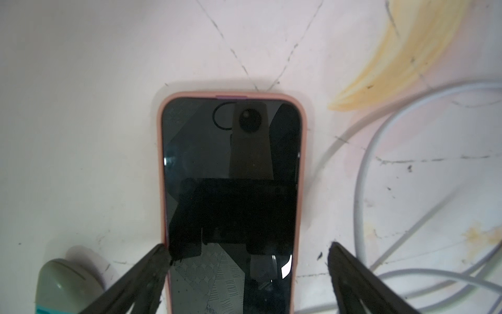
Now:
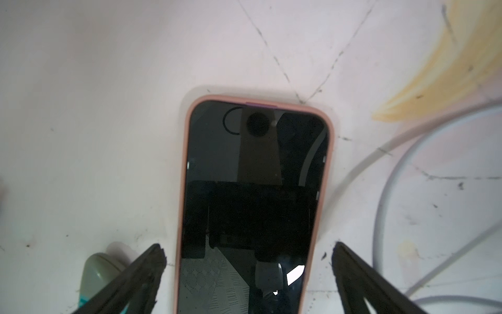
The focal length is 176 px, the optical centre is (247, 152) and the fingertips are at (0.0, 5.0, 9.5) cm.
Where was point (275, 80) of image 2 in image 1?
[233, 73]
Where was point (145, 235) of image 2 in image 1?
[108, 236]
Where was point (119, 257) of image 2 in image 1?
[80, 262]
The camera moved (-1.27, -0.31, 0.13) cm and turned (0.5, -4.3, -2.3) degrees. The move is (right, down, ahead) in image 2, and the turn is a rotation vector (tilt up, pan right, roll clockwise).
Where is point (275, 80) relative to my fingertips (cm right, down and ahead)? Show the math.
In image 1: (233, 73)
Lens distortion: small
Without the rotation = (233, 73) rotated by (-0.5, 4.3, 2.3) degrees = (249, 75)
Disparity in x = 249 - 275 = -26 px
Pixels from centre = 249 - 247 = 2 px
Depth = (focal length * move right - pixels from centre * move ahead) / disparity = (176 * (-1.27) - 2 * 0.13) / (-26) = (-223.52 - 0.26) / (-26) = -223.78 / (-26) = 8.6 cm
Right of the camera ~ 1.3 cm
Down from the camera ~ -3.3 cm
Offset = (right, down, depth) - fingertips = (1.3, -3.3, 8.6) - (0.0, 5.0, 9.5) = (1.3, -8.3, -0.9) cm
Would the fingertips close on that exact spot? no
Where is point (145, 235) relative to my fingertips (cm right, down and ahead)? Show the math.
In image 1: (108, 236)
Lens distortion: small
Without the rotation = (108, 236) rotated by (-0.5, 4.3, 2.3) degrees = (125, 228)
Disparity in x = 125 - 145 = -20 px
Pixels from centre = 125 - 247 = -122 px
Depth = (focal length * move right - pixels from centre * move ahead) / disparity = (176 * (-1.27) - (-122) * 0.13) / (-20) = (-223.52 - (-15.86)) / (-20) = -207.66 / (-20) = 10.4 cm
Right of the camera ~ -6.1 cm
Down from the camera ~ 4.5 cm
Offset = (right, down, depth) - fingertips = (-6.1, 4.5, 10.4) - (0.0, 5.0, 9.5) = (-6.1, -0.5, 0.9) cm
Would the fingertips close on that exact spot? no
